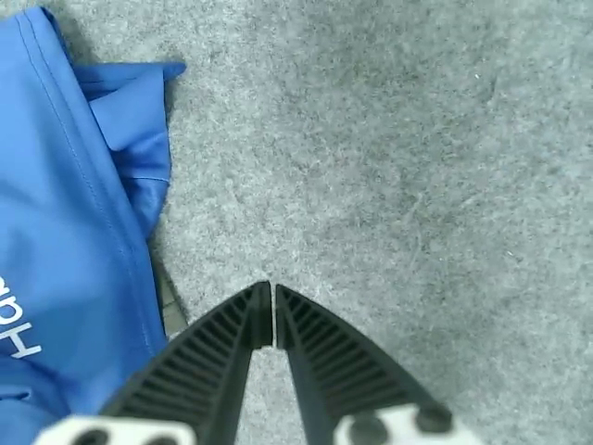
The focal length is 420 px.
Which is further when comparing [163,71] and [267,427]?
[267,427]

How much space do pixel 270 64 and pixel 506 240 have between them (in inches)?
6.76

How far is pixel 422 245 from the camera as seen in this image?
0.818ft

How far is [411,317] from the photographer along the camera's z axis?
0.839 feet

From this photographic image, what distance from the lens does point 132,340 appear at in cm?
23.3

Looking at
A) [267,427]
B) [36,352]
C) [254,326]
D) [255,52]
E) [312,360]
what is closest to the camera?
[312,360]

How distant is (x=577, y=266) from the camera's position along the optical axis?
24.4 cm

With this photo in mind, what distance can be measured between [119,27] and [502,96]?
224mm

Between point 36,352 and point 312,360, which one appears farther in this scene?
point 36,352

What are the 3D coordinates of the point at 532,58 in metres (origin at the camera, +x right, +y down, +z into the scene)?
(0.131, -0.091, 0.231)

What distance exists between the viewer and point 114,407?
3.10 inches

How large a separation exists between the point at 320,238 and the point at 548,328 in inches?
5.76

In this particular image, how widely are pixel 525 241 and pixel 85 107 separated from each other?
25.7 cm

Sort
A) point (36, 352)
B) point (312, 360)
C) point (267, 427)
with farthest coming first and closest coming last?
point (267, 427)
point (36, 352)
point (312, 360)

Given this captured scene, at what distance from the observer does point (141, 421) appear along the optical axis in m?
0.07

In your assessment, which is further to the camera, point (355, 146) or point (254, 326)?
point (355, 146)

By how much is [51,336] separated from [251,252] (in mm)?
114

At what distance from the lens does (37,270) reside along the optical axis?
209mm

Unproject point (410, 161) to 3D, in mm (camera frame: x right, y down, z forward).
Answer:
(67, -36, 244)

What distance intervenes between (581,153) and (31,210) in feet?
0.96

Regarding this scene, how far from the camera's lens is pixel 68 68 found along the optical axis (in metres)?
0.23

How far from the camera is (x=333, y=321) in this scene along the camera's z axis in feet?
0.35

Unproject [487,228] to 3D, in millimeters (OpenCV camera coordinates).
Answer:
(113, 3, 245)
